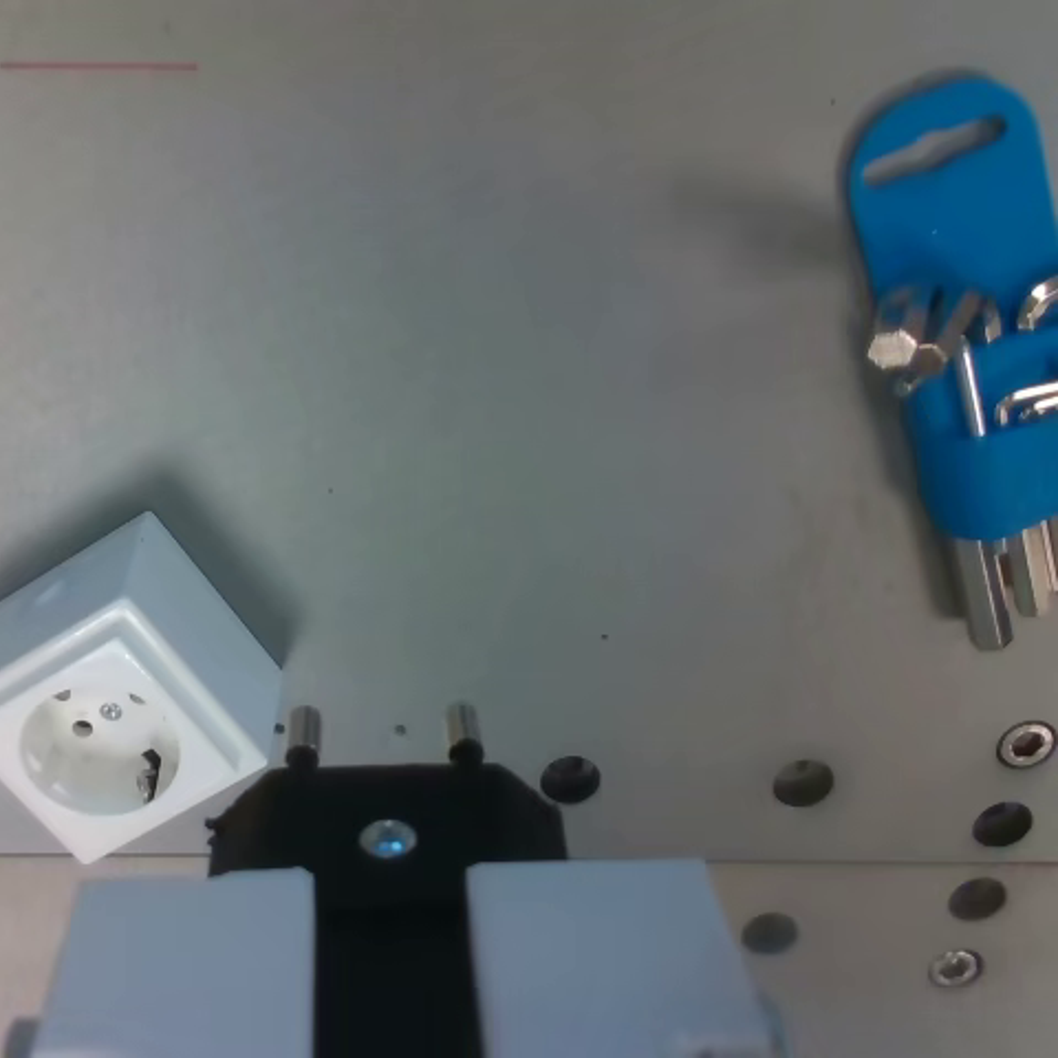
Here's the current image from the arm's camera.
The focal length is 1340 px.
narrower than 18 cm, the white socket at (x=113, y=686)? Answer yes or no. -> yes
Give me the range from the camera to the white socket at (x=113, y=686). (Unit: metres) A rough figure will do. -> Around 0.33 m.
